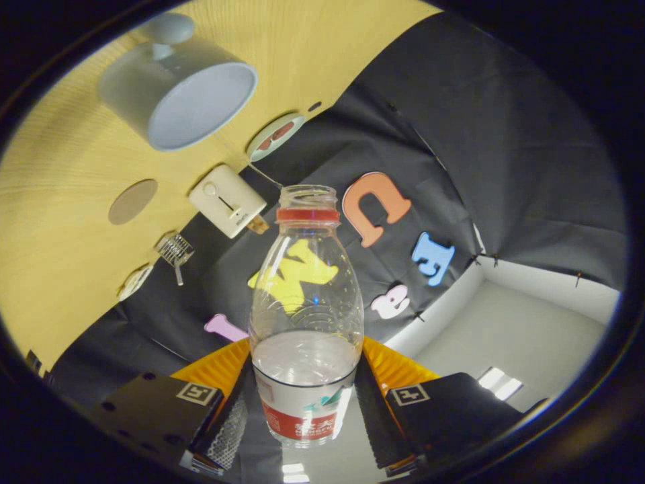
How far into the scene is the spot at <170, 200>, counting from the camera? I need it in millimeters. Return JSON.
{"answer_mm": 430}

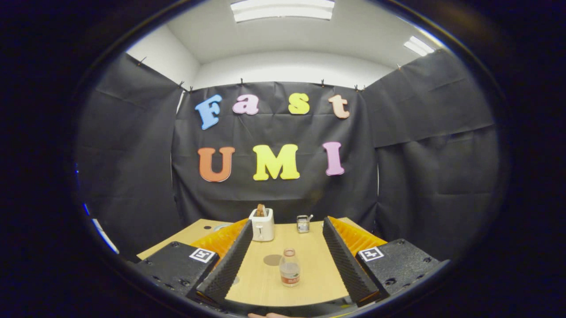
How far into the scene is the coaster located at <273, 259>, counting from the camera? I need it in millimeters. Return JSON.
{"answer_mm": 505}

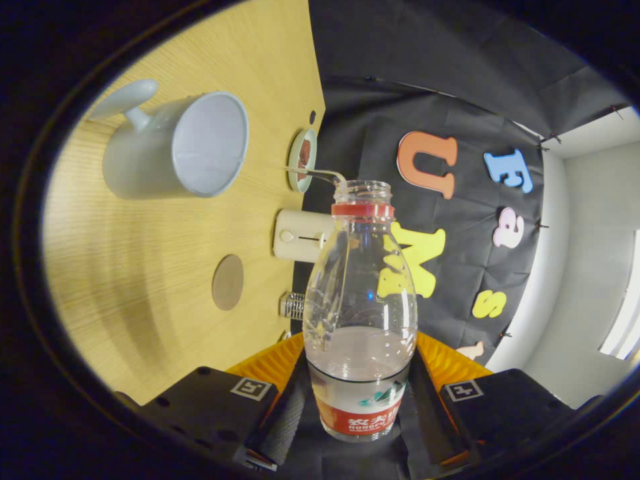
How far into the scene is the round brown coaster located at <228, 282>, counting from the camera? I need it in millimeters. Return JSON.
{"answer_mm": 376}

